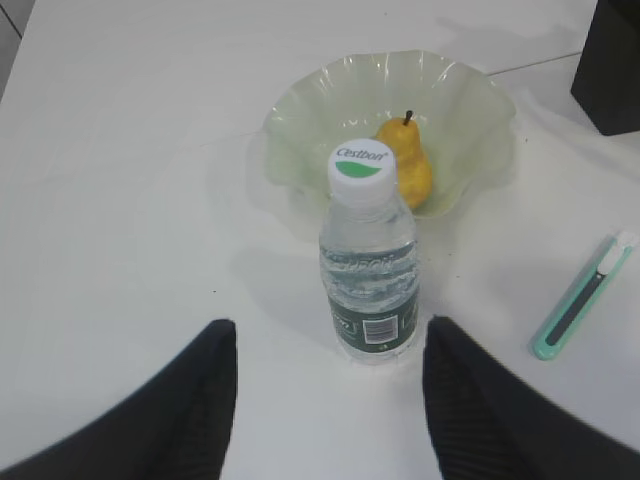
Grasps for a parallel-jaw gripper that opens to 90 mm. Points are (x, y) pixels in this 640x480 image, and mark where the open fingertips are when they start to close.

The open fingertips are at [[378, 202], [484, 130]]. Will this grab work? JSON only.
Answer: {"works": false, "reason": "finger_hits_object"}

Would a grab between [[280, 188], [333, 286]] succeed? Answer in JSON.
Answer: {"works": false, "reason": "misses"}

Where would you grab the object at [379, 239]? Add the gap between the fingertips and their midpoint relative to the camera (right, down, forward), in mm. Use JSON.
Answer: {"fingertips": [[296, 237], [415, 163]], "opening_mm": 76, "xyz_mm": [19, -12, 252]}

